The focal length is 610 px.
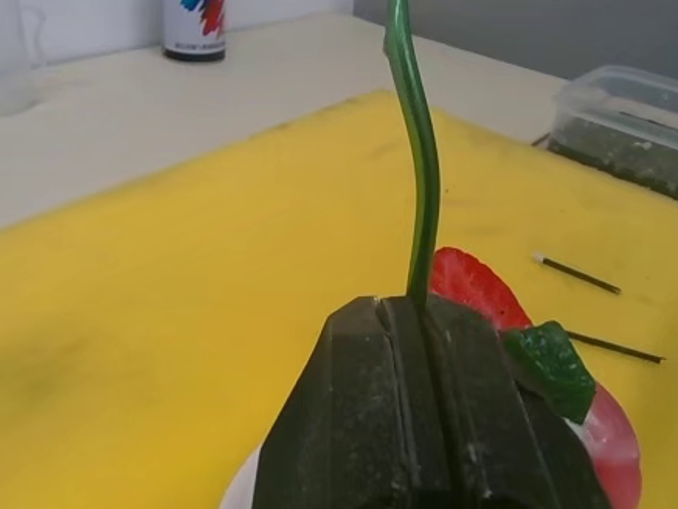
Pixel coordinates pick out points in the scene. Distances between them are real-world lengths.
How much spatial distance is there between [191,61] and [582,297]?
44.5 cm

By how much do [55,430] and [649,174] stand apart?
388mm

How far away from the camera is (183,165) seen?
1.314 ft

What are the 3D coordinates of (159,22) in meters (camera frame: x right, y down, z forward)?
(-0.189, -0.243, 0.647)

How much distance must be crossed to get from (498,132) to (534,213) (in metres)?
0.16

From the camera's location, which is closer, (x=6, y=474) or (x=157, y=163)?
(x=6, y=474)

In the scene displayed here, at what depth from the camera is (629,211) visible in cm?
40.6

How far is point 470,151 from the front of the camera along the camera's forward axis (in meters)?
0.46

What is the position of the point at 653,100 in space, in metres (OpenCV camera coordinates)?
(0.267, -0.130, 0.515)

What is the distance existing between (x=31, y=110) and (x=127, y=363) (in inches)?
12.00

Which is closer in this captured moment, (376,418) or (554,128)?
(376,418)

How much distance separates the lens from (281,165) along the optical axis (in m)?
0.41

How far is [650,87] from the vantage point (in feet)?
1.68

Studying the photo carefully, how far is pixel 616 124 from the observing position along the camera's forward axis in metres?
0.42

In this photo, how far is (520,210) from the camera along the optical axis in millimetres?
396

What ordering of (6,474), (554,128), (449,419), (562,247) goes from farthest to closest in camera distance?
(554,128) > (562,247) > (6,474) > (449,419)

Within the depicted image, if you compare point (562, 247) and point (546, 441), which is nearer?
point (546, 441)

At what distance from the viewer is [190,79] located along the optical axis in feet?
1.83

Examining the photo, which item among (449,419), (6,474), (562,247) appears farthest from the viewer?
(562,247)

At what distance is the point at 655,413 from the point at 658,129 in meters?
0.23

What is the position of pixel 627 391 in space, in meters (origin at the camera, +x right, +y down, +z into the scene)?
(0.124, 0.060, 0.260)

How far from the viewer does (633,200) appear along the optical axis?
0.43 meters
